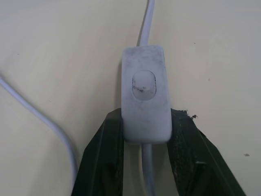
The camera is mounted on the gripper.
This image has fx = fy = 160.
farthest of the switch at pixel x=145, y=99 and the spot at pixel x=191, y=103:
the spot at pixel x=191, y=103
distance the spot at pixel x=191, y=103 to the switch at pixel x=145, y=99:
0.038 m
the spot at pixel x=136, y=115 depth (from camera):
0.077 m
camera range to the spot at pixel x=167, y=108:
0.076 m
